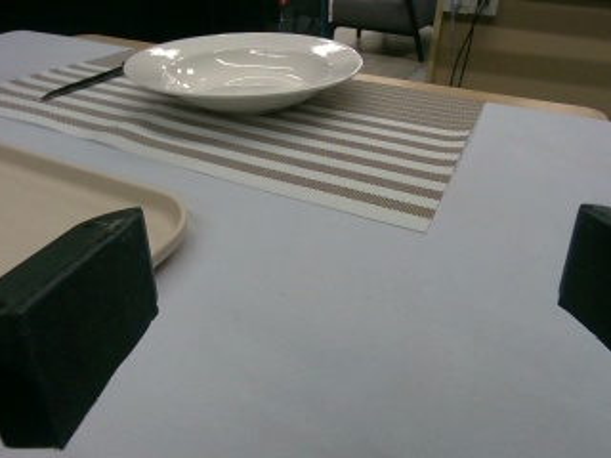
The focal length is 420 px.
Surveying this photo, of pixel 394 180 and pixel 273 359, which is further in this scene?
pixel 394 180

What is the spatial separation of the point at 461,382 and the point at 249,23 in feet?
4.799

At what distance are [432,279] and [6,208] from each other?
23.9 cm

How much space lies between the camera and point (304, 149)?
31.0 centimetres

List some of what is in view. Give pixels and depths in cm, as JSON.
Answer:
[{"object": "knife", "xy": [81, 84], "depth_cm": 43.2}, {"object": "plate", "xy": [243, 69], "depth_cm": 44.2}]

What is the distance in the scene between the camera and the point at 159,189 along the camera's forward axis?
0.237 m

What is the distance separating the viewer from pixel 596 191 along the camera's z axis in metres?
0.256

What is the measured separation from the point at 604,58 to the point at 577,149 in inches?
50.26

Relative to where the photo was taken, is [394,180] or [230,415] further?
[394,180]

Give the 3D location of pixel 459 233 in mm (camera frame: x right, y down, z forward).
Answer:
(85, 3, 224)

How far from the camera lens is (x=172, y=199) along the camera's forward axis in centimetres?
23.1

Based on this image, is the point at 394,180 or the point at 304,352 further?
the point at 394,180

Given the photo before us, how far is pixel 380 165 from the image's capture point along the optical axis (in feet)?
0.949

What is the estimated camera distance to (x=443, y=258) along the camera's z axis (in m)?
0.208

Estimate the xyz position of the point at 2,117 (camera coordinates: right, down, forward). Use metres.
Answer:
(-0.259, -0.096, 0.368)

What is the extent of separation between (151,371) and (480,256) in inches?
6.31

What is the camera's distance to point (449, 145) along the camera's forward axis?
0.312 metres

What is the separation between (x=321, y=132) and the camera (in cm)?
33.6
